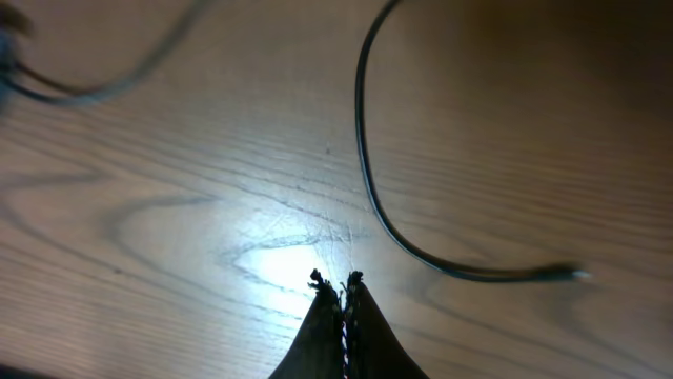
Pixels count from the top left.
Guess how far pixel (143, 24) is from the lens.
A) 47.5cm
B) 22.1cm
B) 22.1cm
I'm wondering how far pixel (143, 24) is from pixel (324, 340).
A) 11.5cm
B) 24.1cm
C) 50.6cm
D) 5.5cm
B) 24.1cm
Measure the straight-line distance from pixel (508, 230) to pixel (126, 258).
A) 13.7cm
B) 6.6cm
C) 58.3cm
D) 28.2cm
D) 28.2cm
How much distance separates the camera from pixel (277, 172)?
A) 49.3cm
B) 23.5cm
C) 34.1cm
B) 23.5cm
Between pixel (508, 230) and pixel (324, 340), which is at greater depth?
A) pixel (508, 230)
B) pixel (324, 340)
A) pixel (508, 230)
